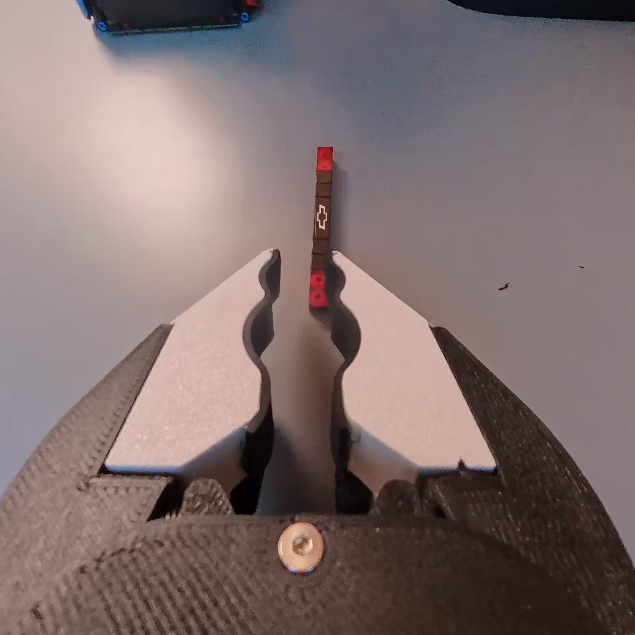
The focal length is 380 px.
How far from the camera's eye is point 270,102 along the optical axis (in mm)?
214

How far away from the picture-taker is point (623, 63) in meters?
0.222

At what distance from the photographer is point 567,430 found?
15.2 centimetres

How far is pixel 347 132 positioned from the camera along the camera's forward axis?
0.205 metres

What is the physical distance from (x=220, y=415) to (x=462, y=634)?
1.87 inches

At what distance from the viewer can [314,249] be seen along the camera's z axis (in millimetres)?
172

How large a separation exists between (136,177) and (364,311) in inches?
6.42

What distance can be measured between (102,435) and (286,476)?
90 mm

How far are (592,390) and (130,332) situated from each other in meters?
0.194

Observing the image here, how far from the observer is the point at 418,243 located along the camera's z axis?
18.1cm

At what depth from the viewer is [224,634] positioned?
4.5cm

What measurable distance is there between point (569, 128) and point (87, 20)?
1.044 feet

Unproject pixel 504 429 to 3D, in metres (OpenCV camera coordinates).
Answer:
(0.034, 0.021, 0.073)

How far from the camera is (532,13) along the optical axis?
23.6 cm

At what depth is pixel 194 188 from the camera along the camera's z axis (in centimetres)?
19.2

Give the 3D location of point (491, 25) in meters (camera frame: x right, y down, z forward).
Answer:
(0.112, -0.190, 0.235)

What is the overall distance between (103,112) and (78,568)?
0.801 ft

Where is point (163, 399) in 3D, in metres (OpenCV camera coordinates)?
(-0.031, 0.016, 0.076)
